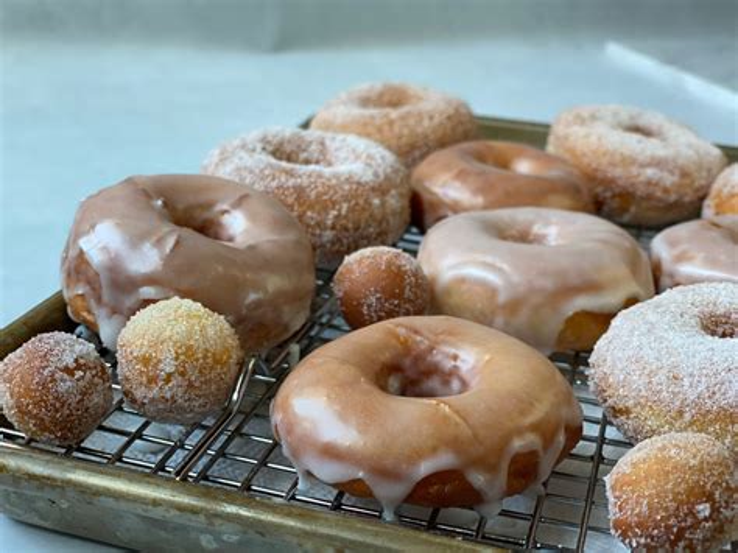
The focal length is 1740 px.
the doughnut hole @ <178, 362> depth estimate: 50.6 cm
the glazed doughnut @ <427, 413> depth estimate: 48.4 cm
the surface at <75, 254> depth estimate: 56.5 cm
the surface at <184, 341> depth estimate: 50.8 cm
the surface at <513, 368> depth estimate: 51.1 cm
